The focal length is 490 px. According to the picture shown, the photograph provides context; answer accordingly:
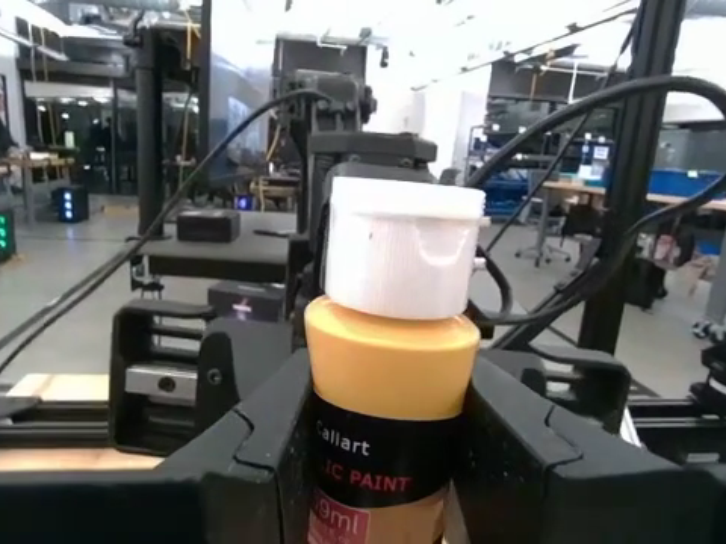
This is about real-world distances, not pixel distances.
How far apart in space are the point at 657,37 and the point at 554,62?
6.021 m

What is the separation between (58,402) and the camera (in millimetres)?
571

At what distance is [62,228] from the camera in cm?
523.9

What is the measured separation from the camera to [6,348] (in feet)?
8.373

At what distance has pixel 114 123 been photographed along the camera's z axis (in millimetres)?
5417

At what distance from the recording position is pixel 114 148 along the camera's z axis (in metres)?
5.518

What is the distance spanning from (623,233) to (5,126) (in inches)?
231.09

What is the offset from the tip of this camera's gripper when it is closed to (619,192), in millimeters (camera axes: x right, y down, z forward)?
(290, -111, 472)

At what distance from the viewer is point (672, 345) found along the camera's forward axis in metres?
3.557

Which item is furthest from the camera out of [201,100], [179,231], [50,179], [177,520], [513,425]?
[50,179]

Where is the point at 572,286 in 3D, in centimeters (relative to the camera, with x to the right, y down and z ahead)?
(24.9, 1.7, 60.3)

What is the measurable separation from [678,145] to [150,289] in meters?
4.711

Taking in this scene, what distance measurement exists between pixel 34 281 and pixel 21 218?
2.124 m

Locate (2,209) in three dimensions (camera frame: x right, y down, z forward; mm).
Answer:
(-3226, -563, 4119)

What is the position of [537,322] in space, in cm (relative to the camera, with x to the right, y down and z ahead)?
(20.3, 5.9, 58.8)

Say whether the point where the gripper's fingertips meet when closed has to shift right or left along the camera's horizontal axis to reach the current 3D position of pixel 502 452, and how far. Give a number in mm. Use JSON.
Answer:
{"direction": "right", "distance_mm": 18}

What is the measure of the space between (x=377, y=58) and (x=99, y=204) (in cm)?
377.4

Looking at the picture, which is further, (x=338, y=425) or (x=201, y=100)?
(x=201, y=100)

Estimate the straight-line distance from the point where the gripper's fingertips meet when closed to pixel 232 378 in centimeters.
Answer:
6.0

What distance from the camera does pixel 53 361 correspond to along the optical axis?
2.462 meters

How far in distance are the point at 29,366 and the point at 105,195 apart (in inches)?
150.20

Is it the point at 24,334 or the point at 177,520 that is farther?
the point at 24,334

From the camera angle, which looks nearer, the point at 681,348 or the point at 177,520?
the point at 177,520

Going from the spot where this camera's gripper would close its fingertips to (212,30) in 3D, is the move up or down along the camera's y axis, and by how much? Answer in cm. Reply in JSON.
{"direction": "up", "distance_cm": 43.2}

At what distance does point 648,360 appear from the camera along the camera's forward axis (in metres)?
3.265

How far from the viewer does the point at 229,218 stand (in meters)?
0.972

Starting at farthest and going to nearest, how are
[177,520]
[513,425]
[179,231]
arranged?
[179,231]
[513,425]
[177,520]
